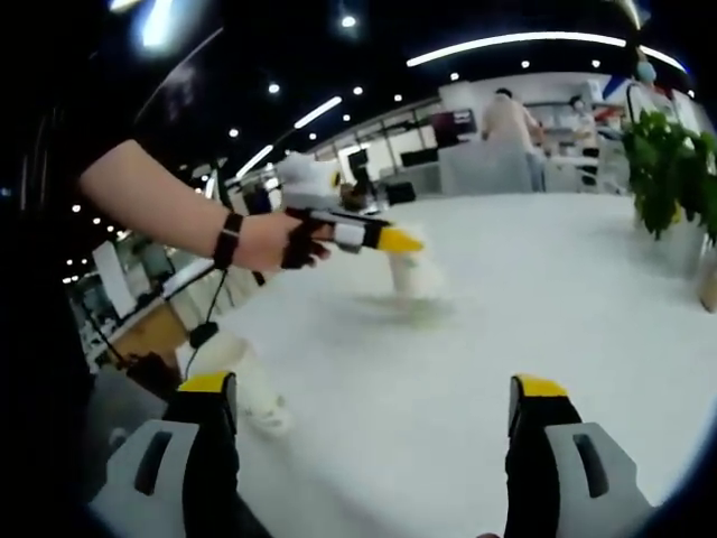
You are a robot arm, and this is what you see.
* **the spot at pixel (368, 231) camera range:** 10.4 inches
* **the spot at pixel (193, 388) camera range:** 2.9 inches
* **the spot at pixel (270, 155) camera range:** 209.3 inches
* **the spot at pixel (210, 114) camera range:** 100.2 inches
